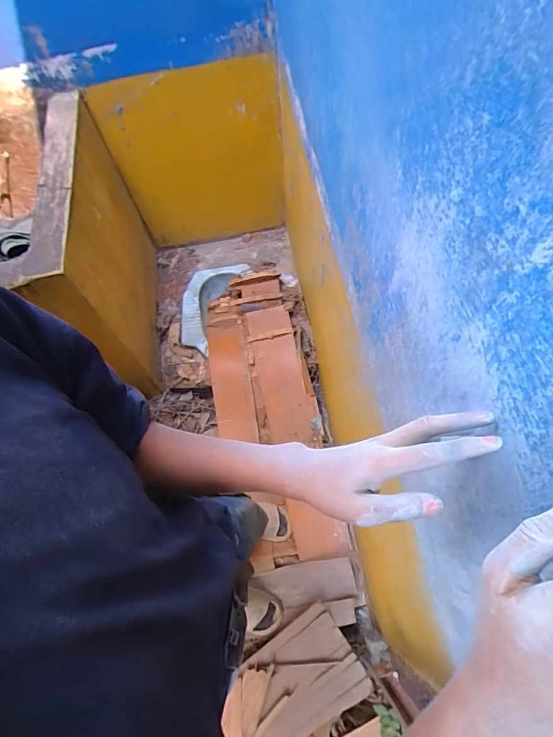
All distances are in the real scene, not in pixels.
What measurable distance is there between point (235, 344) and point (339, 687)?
3.754 feet

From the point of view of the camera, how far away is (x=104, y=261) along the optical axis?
1333mm

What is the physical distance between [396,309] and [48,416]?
1.482 feet

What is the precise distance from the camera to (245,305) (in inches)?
67.22

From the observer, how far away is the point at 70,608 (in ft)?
0.684

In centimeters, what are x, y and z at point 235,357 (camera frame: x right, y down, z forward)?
(-16.0, -4.3, 160.1)

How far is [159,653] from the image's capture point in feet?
0.864

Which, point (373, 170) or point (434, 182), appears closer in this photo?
point (434, 182)

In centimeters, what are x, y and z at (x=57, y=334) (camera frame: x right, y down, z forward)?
(-15.6, -2.4, 29.1)

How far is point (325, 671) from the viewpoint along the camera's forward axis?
3.813 feet

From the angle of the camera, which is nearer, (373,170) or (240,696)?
(373,170)

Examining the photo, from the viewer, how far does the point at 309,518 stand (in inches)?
56.58

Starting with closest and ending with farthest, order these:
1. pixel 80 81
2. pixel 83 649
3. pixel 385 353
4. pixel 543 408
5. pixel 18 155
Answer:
pixel 83 649 < pixel 543 408 < pixel 385 353 < pixel 80 81 < pixel 18 155

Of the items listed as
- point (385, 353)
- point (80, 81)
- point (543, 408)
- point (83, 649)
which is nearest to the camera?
point (83, 649)

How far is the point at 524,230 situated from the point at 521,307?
52mm

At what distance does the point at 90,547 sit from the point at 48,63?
1597 mm

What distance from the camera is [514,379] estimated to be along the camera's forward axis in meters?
0.309

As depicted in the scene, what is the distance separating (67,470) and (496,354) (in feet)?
1.054

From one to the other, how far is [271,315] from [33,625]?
4.919 feet

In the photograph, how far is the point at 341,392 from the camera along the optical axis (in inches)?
60.31

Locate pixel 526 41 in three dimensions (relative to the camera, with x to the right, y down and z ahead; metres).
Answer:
(0.146, -0.192, 0.239)

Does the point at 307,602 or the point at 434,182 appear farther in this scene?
the point at 307,602

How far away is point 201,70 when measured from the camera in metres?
1.321
